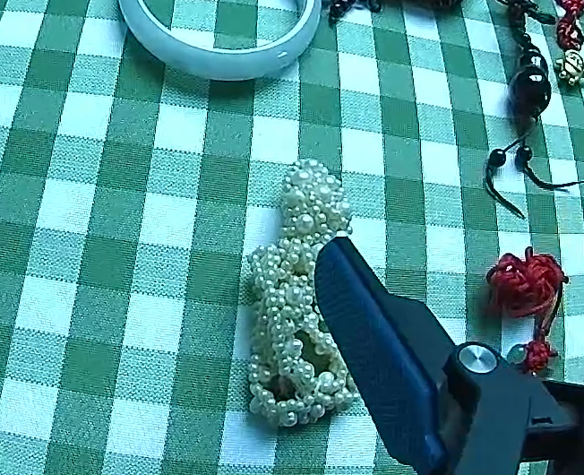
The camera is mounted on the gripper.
How far does the camera sit from the surface at (145, 308)?
Answer:
14 centimetres, roughly.
Tell me how far it is between the surface at (190, 33) and the surface at (340, 185).
Answer:
approx 7 centimetres
Find the depth of the surface at (177, 40).
Answer:
Maybe 15 centimetres.
Work out how far the surface at (260, 263) is from the camera's viewpoint.
Answer:
14 centimetres.
Estimate the true distance between the surface at (208, 0) and the surface at (260, 263).
Answer:
About 9 centimetres apart.
depth from camera for the surface at (208, 0)
Answer:
Around 17 centimetres.
From the camera, how far is the surface at (340, 185)?
Answer:
The depth is 16 centimetres.
How far does the surface at (190, 33) lie from the point of view of this shot?
Answer:
17 centimetres, roughly.
